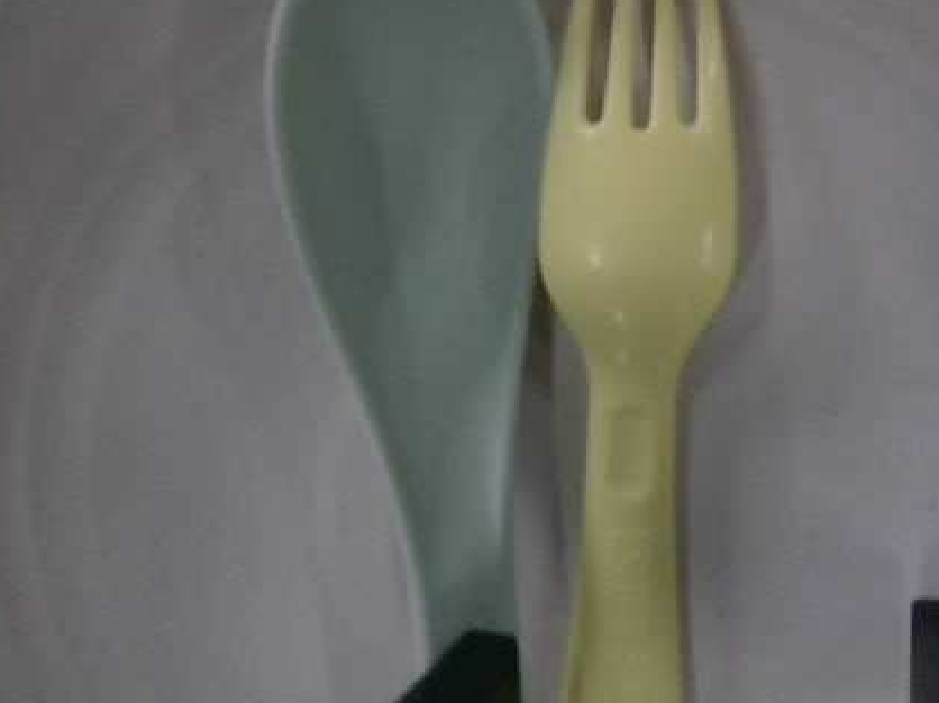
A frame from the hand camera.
[request] Please state the horizontal and vertical adjustment that aligns the gripper's axis with the grey-green spoon. A rough figure will do. Use a full sentence.
[reply] Before approaching the grey-green spoon, the arm must first move 4 cm left and 9 cm up.
